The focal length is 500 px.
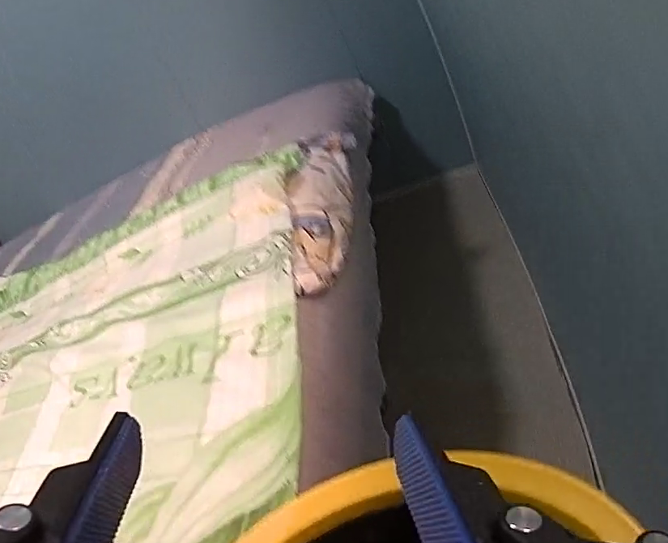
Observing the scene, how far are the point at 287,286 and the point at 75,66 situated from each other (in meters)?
1.508

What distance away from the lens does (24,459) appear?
541mm

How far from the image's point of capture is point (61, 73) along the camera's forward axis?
1567 mm

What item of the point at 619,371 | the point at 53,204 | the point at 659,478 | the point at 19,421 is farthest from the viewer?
the point at 53,204

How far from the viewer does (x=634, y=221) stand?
0.377m

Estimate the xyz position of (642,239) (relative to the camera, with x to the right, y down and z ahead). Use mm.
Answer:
(268, -30, 370)

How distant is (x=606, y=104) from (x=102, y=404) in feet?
2.103

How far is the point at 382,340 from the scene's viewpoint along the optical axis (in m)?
1.202

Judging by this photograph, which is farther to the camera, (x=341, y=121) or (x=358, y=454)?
(x=341, y=121)

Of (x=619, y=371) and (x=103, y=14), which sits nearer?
(x=619, y=371)

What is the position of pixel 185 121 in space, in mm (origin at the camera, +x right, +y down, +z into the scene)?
(-524, -543, 1681)

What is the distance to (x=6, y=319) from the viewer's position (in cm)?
101.3

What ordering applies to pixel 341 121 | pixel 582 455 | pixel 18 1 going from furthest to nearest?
pixel 18 1 > pixel 341 121 > pixel 582 455

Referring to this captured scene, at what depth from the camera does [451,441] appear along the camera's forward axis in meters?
0.894

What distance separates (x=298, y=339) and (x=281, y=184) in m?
0.382

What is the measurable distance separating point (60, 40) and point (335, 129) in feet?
3.797

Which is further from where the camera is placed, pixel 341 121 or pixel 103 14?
pixel 103 14

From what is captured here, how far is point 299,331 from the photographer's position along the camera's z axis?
1.805 ft

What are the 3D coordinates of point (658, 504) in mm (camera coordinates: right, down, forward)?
(361, 241, 411)

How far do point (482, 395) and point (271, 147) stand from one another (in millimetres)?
735

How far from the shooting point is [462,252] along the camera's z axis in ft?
4.466

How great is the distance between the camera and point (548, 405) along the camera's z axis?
2.825 ft

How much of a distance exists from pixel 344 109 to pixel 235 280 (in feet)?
2.661
